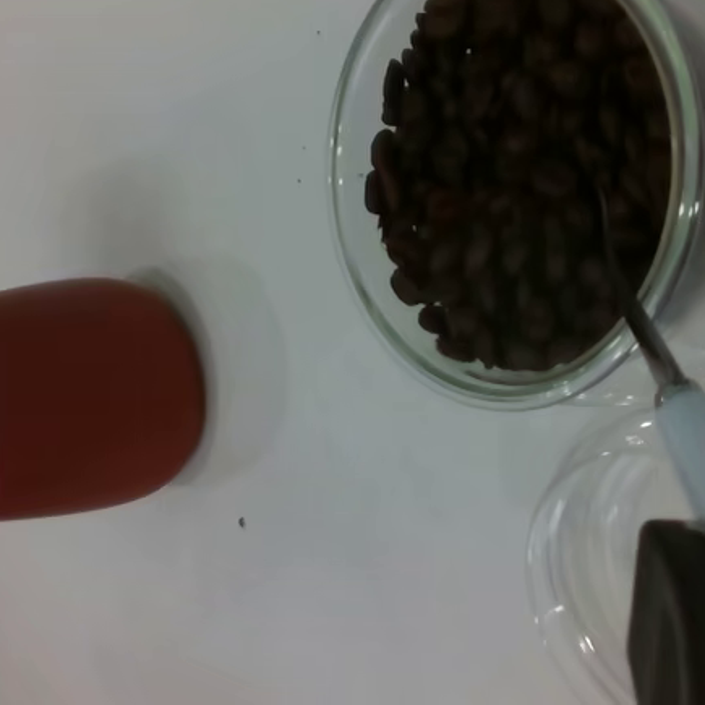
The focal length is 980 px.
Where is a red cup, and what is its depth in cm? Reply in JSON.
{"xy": [60, 397], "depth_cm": 35.0}
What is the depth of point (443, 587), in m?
0.313
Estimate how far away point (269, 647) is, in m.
0.385
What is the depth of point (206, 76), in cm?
37.3
